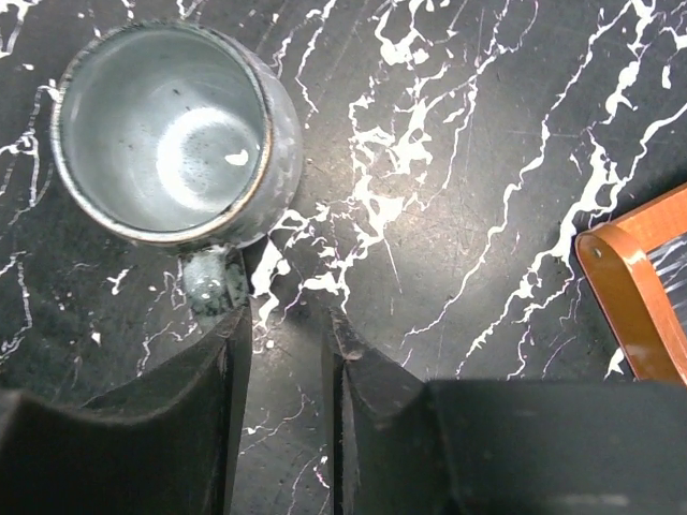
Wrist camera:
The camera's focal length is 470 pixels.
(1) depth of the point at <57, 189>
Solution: 24.4 centimeters
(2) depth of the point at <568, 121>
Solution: 25.6 centimeters
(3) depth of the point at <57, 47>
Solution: 23.9 centimeters
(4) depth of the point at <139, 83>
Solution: 17.7 centimeters
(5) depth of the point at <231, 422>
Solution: 11.6 centimeters
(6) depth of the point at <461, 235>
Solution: 25.7 centimeters
